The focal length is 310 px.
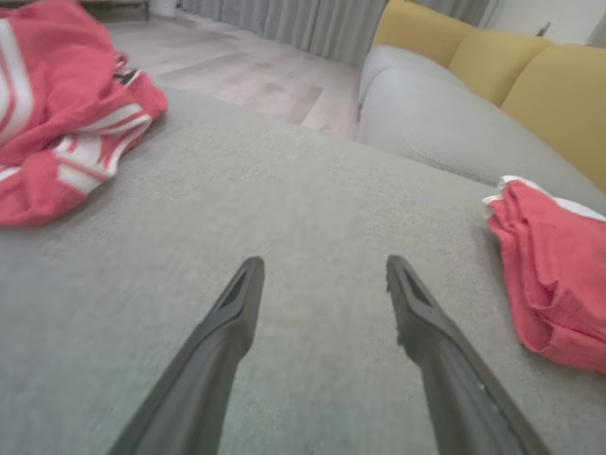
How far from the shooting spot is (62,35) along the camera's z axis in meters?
0.238

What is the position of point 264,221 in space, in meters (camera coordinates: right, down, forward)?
(-0.025, -0.004, 0.210)

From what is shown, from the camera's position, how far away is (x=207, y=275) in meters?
0.167

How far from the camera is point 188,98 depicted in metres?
0.372

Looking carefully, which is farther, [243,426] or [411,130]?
[411,130]

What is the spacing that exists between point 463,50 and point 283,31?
195.5 centimetres

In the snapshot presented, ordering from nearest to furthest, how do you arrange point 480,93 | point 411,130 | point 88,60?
point 88,60 < point 411,130 < point 480,93

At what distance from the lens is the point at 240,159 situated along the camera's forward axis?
0.886 feet

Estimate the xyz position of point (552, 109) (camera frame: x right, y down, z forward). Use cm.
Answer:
(88.4, -42.1, 103.1)

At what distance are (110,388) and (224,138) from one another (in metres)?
0.235

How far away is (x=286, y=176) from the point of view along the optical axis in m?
0.264

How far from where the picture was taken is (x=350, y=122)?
5.685 ft

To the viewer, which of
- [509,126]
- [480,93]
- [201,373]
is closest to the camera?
[201,373]

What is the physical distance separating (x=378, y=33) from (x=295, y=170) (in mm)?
2754

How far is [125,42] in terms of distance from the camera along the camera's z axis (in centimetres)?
183.9

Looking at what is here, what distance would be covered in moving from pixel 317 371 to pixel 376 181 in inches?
7.97

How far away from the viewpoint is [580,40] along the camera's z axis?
1.436m

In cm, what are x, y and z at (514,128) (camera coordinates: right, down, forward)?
(65.4, -30.7, 91.4)

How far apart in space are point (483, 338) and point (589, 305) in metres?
0.060

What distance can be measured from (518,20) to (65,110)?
299.3 cm

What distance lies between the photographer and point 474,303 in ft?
0.623

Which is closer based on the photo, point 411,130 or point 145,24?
point 411,130

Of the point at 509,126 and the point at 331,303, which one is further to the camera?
the point at 509,126
